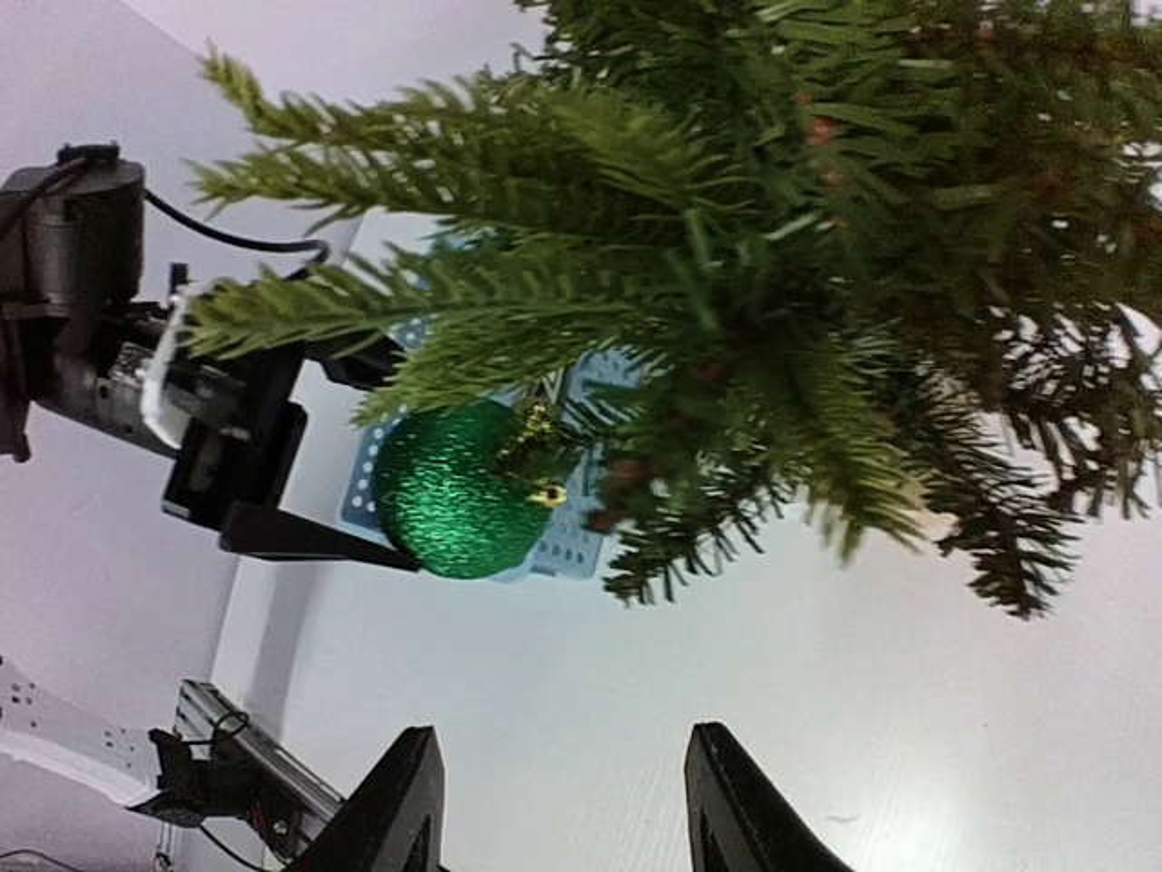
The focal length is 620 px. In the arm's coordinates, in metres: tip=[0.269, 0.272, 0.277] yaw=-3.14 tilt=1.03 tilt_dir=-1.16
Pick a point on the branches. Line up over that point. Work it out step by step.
Branches: at (763, 346)
Where the gripper would land: (845, 702)
Offset right in the picture ≈ 0.040 m (measured in the arm's xy plane; from this camera angle, the point appears left of the landing spot)
Offset up in the picture ≈ 0.064 m
Picture right, in the arm's axes = (cos(yaw), sin(yaw)) = (cos(-3.14), sin(-3.14)) = (-1.000, -0.002)
Picture up, in the arm's axes = (-sin(yaw), cos(yaw)) = (0.002, -1.000)
Move = offset right × picture right + offset up × picture up = 0.040 × (-1.000, -0.002) + 0.064 × (0.002, -1.000) = (-0.040, -0.064) m
Target = tip + move = (0.269, 0.272) + (-0.040, -0.064) = (0.229, 0.208) m
Length of the move = √((-0.040)² + (-0.064)²) = 0.075 m
Lined up before moving (within 0.02 m)? 0.075 ≥ 0.02, so no
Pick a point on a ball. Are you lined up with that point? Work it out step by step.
Ball: at (454, 487)
Where the gripper would land: (845, 702)
Offset right in the picture ≈ -0.094 m
Offset up in the picture ≈ 0.088 m
Picture right, in the arm's axes = (cos(yaw), sin(yaw)) = (cos(-3.14), sin(-3.14)) = (-1.000, -0.002)
Picture up, in the arm's axes = (-sin(yaw), cos(yaw)) = (0.002, -1.000)
Move = offset right × picture right + offset up × picture up = -0.094 × (-1.000, -0.002) + 0.088 × (0.002, -1.000) = (0.094, -0.088) m
Target = tip + move = (0.269, 0.272) + (0.094, -0.088) = (0.363, 0.184) m
Length of the move = √(0.094² + (-0.088)²) = 0.129 m
Lined up (within 0.02 m)? 0.129 ≥ 0.02, so no
